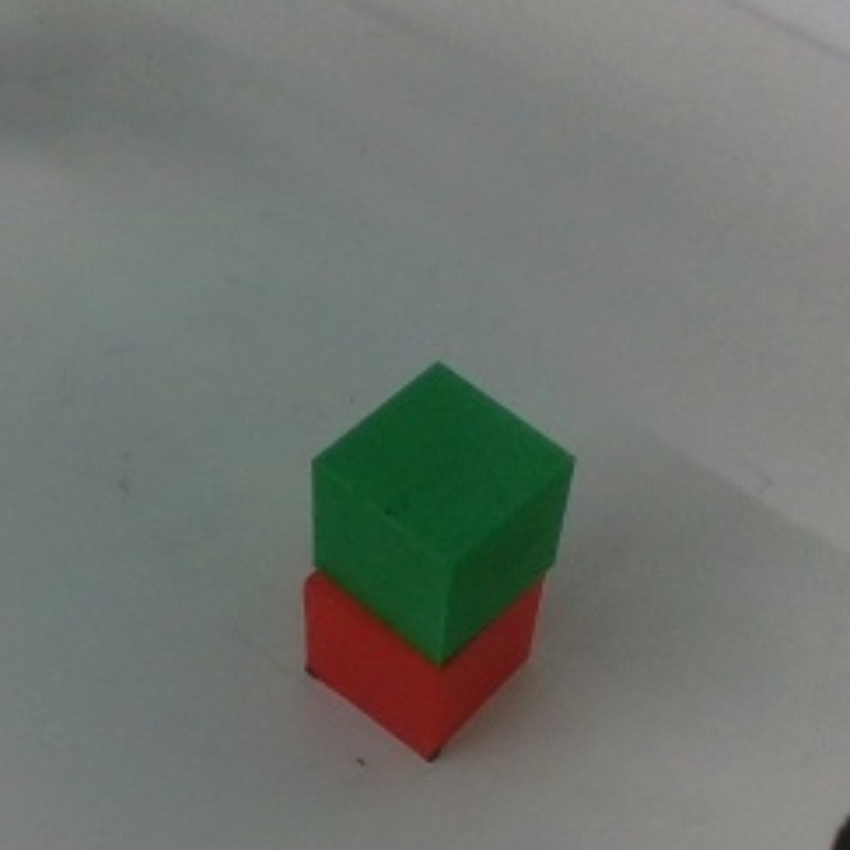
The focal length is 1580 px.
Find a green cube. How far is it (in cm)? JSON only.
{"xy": [442, 480], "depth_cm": 40.9}
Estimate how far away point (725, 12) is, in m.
0.69
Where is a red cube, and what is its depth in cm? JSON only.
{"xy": [421, 694], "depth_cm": 45.0}
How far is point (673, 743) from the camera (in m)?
0.47
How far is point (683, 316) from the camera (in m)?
0.58
